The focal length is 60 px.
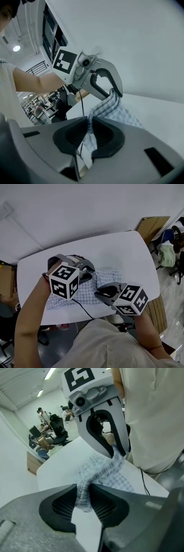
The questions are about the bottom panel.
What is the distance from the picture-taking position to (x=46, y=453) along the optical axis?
1334mm

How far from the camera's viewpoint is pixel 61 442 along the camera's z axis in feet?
5.949

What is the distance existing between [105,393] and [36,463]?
136.7 cm

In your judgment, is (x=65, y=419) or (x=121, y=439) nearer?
(x=121, y=439)

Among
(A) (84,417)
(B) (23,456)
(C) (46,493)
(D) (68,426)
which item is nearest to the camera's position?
(C) (46,493)

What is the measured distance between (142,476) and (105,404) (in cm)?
39.6

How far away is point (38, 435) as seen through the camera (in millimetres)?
2358

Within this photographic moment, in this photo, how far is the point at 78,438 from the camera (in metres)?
0.621

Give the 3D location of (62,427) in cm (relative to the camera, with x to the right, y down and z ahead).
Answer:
(-95.3, -107.4, 183.3)

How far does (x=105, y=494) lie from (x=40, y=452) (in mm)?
1581

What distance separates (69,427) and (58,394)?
288.1 cm

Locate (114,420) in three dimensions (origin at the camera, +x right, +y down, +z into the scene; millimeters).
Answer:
(38, -63, 93)

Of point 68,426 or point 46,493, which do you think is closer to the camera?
point 46,493

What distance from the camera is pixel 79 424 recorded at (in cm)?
12.0

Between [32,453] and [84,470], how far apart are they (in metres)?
1.453

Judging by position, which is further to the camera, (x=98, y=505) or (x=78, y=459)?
(x=78, y=459)

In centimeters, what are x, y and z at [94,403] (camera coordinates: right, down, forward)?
(0.8, -10.4, 9.5)

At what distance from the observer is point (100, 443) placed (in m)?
0.111

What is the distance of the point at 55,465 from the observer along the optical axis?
0.496 meters

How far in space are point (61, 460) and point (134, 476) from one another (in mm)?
533

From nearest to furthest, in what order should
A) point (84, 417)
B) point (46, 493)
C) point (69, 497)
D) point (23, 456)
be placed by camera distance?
1. point (46, 493)
2. point (69, 497)
3. point (84, 417)
4. point (23, 456)

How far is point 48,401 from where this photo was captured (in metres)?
2.652

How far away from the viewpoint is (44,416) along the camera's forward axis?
287.0 cm
